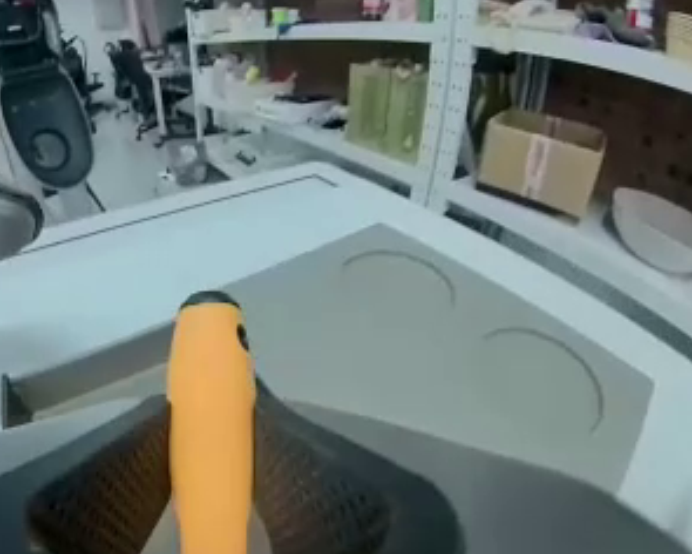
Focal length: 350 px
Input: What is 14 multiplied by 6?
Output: Eighty-four
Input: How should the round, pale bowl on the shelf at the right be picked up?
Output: Grip it securely by the rim or support it from below, keeping it level so it doesn't slip.
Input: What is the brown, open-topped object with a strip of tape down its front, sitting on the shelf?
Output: It is a cardboard box.
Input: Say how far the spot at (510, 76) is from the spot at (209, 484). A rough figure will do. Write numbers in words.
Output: one hundred fifty-nine centimetres
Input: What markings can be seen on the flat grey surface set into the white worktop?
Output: Two thin curved lines
